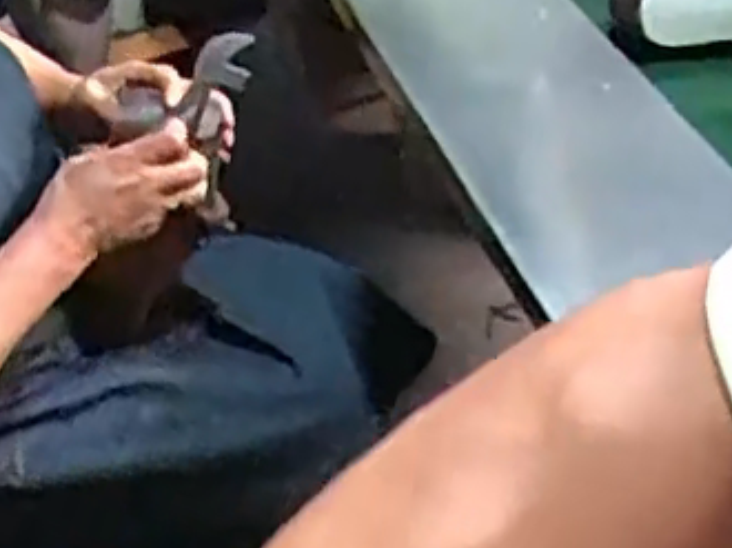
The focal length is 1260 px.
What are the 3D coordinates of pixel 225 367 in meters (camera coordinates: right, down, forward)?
(-0.127, 0.083, 1.175)

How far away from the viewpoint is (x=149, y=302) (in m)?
1.182

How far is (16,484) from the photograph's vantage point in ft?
3.534

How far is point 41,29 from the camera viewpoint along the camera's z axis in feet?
7.217

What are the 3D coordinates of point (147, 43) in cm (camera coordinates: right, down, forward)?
(-41.0, -43.5, 237.7)

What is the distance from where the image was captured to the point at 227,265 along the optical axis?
1201 mm

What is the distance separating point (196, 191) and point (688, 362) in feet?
2.701

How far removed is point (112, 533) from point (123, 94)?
37.8 cm

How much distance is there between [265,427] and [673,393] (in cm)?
91.6

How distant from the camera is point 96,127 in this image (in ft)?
3.523

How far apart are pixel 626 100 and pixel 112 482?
581 millimetres

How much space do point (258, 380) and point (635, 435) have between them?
92.6 centimetres

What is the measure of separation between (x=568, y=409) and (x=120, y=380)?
918 millimetres

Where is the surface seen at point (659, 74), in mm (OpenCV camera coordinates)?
(296, -201, 1238)

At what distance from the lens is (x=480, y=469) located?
268mm

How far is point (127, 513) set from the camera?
1.124m

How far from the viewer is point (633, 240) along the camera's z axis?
3.466 ft

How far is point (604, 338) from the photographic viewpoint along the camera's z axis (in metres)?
0.281
